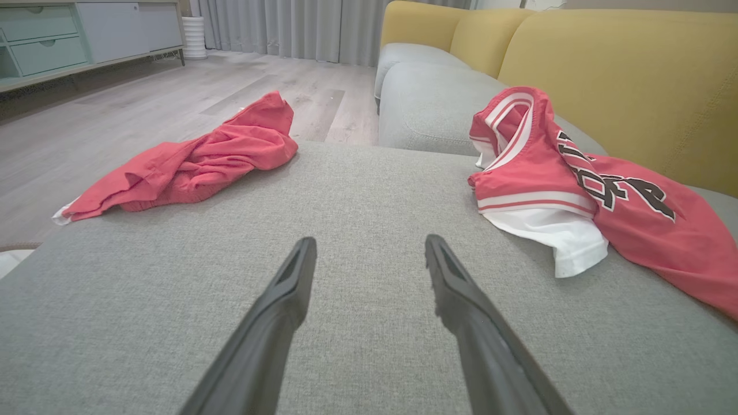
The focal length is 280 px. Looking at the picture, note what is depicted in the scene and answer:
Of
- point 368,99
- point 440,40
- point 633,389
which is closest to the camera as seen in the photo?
point 633,389

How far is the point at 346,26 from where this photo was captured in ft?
10.449

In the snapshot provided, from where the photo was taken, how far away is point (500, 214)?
0.971 ft

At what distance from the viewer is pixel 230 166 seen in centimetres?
30.1

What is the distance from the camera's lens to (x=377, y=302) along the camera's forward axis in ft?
0.693

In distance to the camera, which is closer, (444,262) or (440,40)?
(444,262)

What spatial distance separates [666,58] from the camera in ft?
2.015

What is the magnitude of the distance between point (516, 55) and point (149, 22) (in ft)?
8.326

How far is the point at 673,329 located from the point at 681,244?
0.092m

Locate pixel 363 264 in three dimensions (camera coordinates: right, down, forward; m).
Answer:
(-0.004, 0.037, 0.238)

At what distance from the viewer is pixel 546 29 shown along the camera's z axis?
111.6cm

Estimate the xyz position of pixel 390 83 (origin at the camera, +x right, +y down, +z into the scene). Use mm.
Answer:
(95, -598, 1226)

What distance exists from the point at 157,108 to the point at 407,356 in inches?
77.69

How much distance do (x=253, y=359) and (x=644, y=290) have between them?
12.80 inches

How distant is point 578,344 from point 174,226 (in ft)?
1.142

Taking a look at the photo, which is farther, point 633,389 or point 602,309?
point 602,309

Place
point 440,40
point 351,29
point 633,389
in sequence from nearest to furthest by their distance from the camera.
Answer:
point 633,389
point 440,40
point 351,29

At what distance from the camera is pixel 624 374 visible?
0.185m

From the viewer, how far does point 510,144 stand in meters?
0.329

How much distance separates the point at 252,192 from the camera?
1.022ft

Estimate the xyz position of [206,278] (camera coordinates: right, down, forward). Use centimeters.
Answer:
(-12.6, 4.5, 21.6)

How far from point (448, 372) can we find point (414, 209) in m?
0.166

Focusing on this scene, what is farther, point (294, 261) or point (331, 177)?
point (331, 177)
